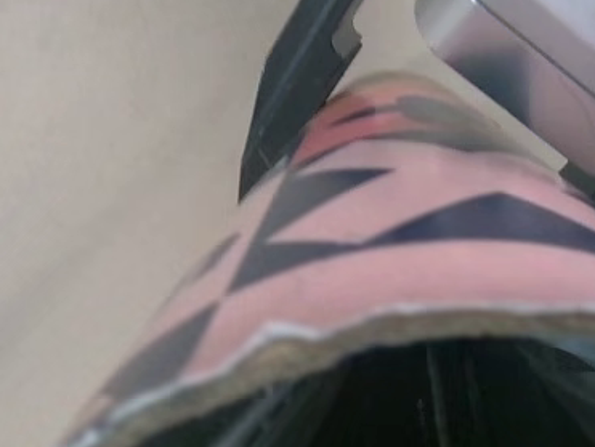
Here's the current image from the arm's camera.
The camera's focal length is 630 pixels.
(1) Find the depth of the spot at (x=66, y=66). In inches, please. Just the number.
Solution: 6.9
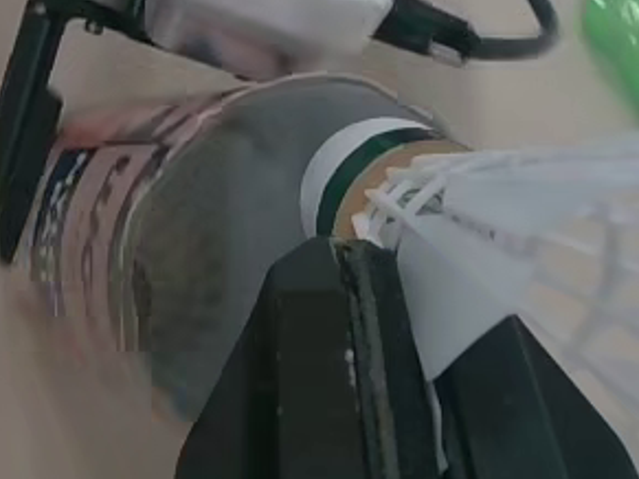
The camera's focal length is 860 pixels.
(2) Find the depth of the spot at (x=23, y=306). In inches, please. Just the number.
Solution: 9.9
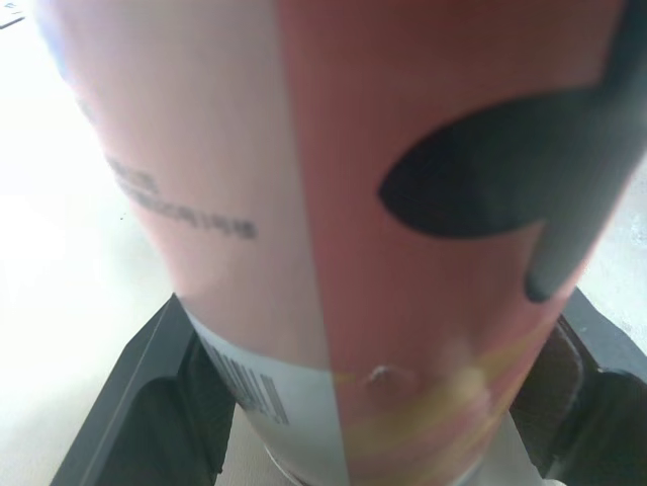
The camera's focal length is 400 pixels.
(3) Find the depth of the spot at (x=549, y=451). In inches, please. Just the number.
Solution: 2.5
